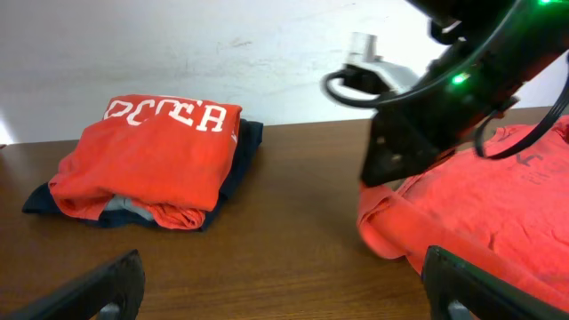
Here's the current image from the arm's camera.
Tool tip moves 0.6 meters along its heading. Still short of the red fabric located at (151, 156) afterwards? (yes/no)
No
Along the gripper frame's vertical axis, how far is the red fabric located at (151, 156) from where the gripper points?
The gripper should go 0.075 meters down.
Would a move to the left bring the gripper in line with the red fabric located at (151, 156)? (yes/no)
Yes
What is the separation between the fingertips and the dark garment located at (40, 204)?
Around 0.445 meters, I'd say.
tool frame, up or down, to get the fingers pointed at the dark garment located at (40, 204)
Move down.
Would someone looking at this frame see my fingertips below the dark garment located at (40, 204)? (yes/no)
Yes.
